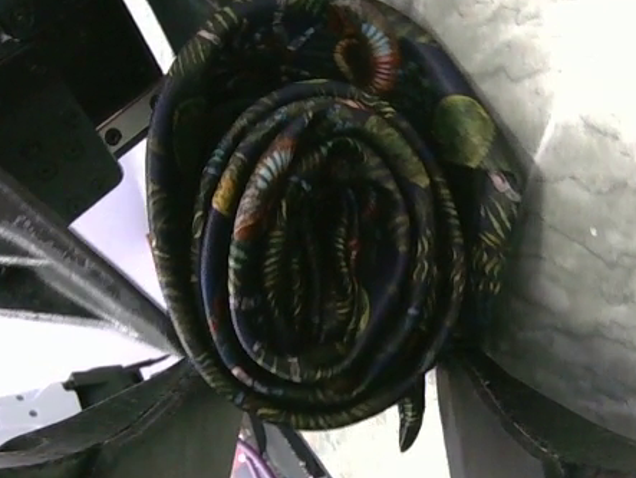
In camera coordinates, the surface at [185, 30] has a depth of 0.17 metres.
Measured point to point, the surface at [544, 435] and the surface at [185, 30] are 0.14 metres apart.
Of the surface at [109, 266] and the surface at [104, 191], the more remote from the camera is the surface at [104, 191].
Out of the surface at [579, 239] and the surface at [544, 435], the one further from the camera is the surface at [579, 239].
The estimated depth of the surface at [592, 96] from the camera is 0.08 metres.
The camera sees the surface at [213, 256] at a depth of 0.10 metres.
